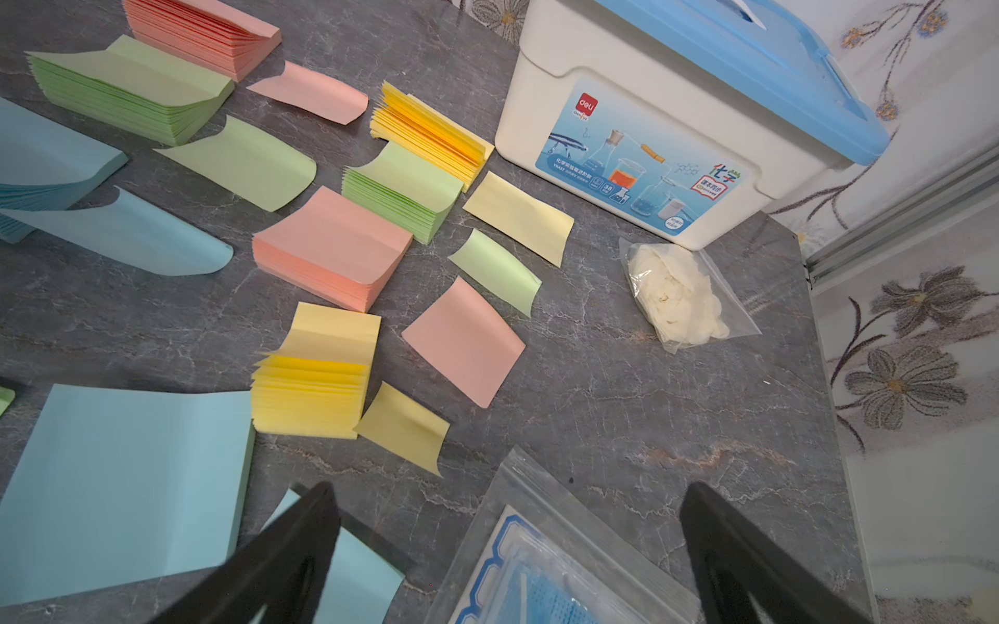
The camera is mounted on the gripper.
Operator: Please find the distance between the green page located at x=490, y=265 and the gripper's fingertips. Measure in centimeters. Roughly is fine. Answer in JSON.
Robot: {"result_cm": 24}
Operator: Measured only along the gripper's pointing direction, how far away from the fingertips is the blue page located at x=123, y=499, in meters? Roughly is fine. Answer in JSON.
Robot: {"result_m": 0.04}
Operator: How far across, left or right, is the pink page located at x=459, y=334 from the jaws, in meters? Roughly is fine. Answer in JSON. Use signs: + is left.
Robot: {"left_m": 0.04}
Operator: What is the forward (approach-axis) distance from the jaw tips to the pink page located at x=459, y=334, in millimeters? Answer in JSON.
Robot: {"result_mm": 172}
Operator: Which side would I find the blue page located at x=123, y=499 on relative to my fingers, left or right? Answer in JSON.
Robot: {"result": "left"}
